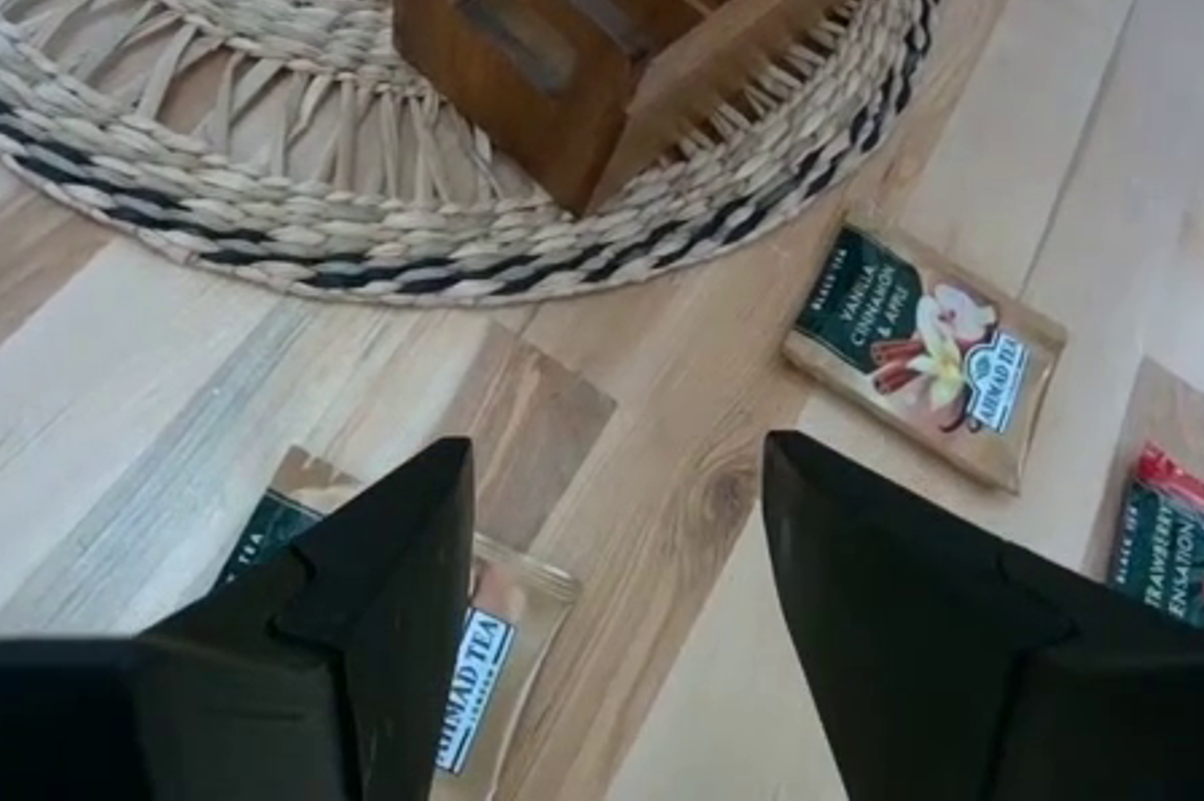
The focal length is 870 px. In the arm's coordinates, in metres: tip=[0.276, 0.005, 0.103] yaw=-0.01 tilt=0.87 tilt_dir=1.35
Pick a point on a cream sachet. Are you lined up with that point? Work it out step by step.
Cream sachet: pixel (485, 638)
Where the gripper would land if it went straight down: (479, 618)
Error right in the picture ≈ 0.001 m
Error up in the picture ≈ -0.004 m
Picture right, in the arm's axes = (cos(yaw), sin(yaw)) = (cos(-0.01), sin(-0.01)) = (1.000, -0.010)
Picture up, in the arm's axes = (-sin(yaw), cos(yaw)) = (0.010, 1.000)
Move = error right * picture right + error up * picture up = 0.001 * (1.000, -0.010) + (-0.004) * (0.010, 1.000) = (0.001, -0.004) m
Target = tip + move = (0.276, 0.005) + (0.001, -0.004) = (0.277, 0.001) m
Distance to move = sqrt(0.001^2 + (-0.004)^2) = 0.004 m
Lined up (within 0.02 m)? 0.004 < 0.02, so yes
